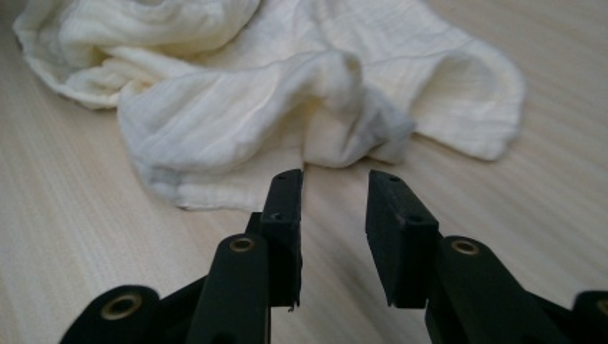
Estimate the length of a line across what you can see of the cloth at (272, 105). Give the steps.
Real span ~ 24.2 cm
Edge pixels: (85, 105), (519, 105)
Span in the image = 519 - 85 = 434 px
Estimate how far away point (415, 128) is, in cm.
15.9
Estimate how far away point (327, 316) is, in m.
0.12
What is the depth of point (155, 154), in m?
0.14
